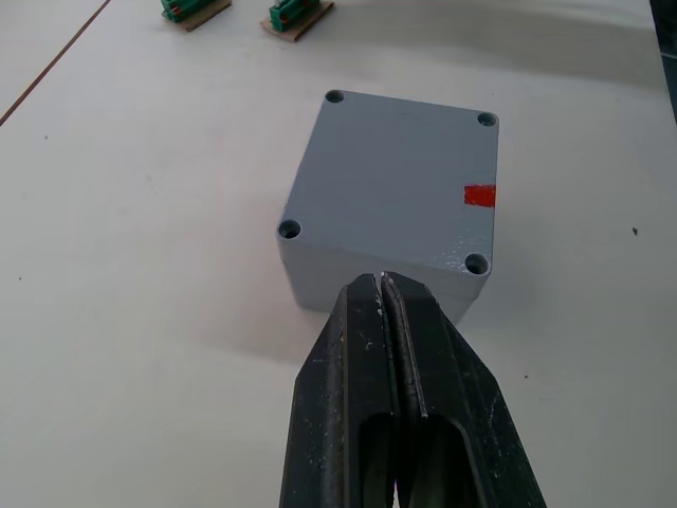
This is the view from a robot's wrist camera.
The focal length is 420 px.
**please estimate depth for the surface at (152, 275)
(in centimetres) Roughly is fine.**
From the viewpoint of this photo, the surface at (152, 275) is 20cm away.

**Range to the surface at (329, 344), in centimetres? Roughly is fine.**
The surface at (329, 344) appears at a camera distance of 7cm.

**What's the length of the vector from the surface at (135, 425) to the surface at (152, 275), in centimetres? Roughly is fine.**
The real-world distance between the surface at (135, 425) and the surface at (152, 275) is approximately 7cm.

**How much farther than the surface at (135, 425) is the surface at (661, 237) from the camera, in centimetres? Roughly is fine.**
The extra depth of the surface at (661, 237) over the surface at (135, 425) is 4cm.

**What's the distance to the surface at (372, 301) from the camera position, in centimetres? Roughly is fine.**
Looking through the camera, the surface at (372, 301) is about 8cm away.

